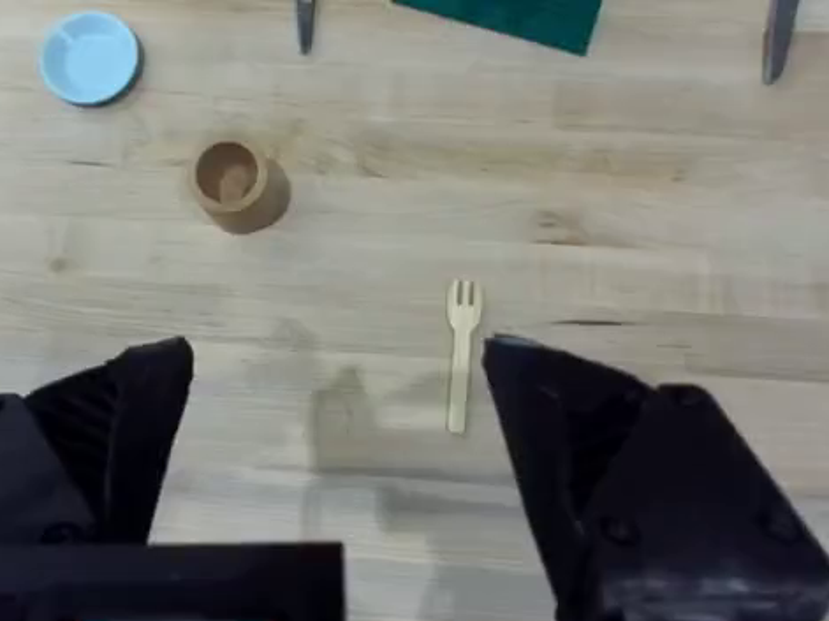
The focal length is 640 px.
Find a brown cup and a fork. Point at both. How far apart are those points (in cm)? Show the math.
Brown cup: pixel (238, 182), depth ≈ 47.4 cm
Fork: pixel (463, 296), depth ≈ 48.0 cm
Difference across the image ≈ 18.7 cm
Depth difference = 48.0 − 47.4 = 0.6 cm
Total distance = √(difference across the image² + depth difference²) = √(18.7² + 0.6²) = 18.7 cm
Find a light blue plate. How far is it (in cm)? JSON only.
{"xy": [92, 50], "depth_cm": 52.2}
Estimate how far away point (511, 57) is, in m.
0.51
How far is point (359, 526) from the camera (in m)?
0.46
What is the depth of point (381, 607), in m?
0.45
